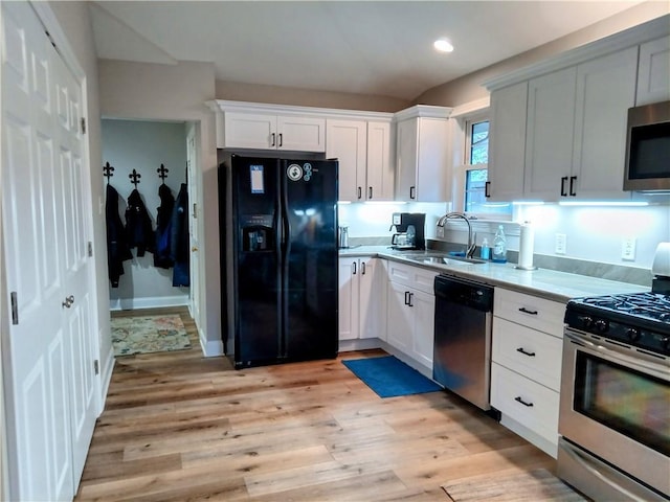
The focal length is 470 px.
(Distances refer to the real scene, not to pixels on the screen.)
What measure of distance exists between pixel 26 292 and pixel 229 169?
2.45 meters

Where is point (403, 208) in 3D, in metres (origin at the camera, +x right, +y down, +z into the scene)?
(0.71, -0.44, 4.91)

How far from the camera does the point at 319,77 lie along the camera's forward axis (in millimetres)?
4348

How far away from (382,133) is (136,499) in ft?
11.6

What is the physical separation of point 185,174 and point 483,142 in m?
3.74

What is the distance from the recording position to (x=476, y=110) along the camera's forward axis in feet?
12.9

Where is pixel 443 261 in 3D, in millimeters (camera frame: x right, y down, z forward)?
(860, 87, 3760)

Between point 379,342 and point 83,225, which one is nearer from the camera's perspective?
point 83,225

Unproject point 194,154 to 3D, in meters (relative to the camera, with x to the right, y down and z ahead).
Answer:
(-1.32, -0.91, 4.45)

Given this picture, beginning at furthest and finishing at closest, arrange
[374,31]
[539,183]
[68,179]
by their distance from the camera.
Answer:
[374,31]
[539,183]
[68,179]

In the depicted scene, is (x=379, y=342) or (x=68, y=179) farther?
(x=379, y=342)

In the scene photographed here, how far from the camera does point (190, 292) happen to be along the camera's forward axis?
19.7 ft

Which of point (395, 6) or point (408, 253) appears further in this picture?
point (408, 253)

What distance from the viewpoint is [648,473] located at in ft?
6.33

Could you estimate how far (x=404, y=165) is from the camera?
4441 millimetres

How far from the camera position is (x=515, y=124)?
3.11 metres

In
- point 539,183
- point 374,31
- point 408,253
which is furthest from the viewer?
point 408,253

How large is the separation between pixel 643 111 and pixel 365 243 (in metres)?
2.91

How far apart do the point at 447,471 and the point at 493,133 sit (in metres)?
2.21

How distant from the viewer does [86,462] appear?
2.47 metres

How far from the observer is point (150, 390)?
3461mm

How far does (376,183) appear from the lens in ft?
15.0

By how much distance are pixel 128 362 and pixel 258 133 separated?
226 cm
